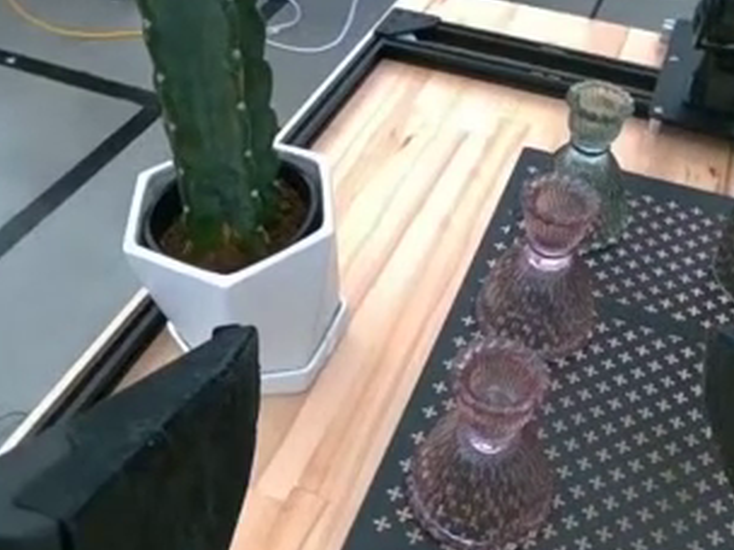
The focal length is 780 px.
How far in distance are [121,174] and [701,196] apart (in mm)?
1825

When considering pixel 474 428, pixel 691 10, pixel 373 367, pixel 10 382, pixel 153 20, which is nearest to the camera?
pixel 474 428

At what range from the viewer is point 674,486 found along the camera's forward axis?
1.212ft

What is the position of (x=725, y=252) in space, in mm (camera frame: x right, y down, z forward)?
(208, -13, 440)

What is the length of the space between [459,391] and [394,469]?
0.290ft

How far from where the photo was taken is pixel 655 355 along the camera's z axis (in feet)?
1.387

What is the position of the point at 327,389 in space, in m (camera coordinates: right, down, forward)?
(-0.028, 0.083, 0.578)

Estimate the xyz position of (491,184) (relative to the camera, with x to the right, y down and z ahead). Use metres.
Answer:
(0.118, -0.086, 0.729)

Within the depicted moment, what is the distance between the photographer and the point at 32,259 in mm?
1892

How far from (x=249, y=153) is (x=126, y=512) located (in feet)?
1.361

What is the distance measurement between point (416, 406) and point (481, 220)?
32.3 cm

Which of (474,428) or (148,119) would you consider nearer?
(474,428)

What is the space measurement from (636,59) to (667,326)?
527mm

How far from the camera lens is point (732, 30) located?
67.5 cm

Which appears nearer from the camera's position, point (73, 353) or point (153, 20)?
point (153, 20)

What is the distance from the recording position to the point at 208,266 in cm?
50.4

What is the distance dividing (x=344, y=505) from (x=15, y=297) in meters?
1.509

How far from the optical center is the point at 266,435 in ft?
1.818

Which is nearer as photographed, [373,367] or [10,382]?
[373,367]

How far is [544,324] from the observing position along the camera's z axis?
0.412 m

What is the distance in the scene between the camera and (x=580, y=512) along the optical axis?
0.363 meters

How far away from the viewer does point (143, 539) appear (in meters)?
0.074

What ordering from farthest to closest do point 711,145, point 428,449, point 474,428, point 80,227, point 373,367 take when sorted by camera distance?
point 80,227 → point 711,145 → point 373,367 → point 428,449 → point 474,428
